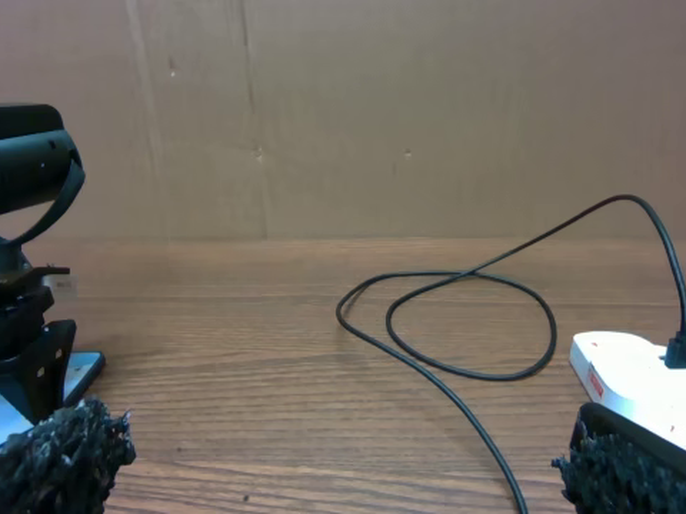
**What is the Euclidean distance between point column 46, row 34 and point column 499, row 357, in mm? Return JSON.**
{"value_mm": 636}

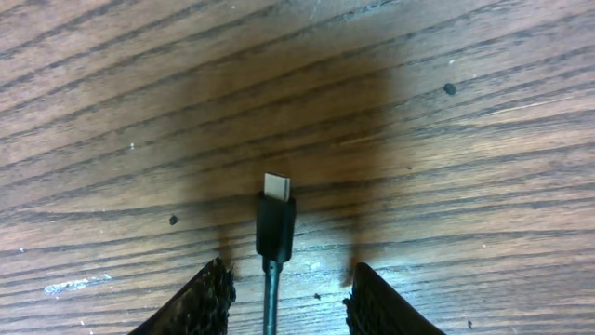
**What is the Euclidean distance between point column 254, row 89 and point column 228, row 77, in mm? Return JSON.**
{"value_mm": 8}

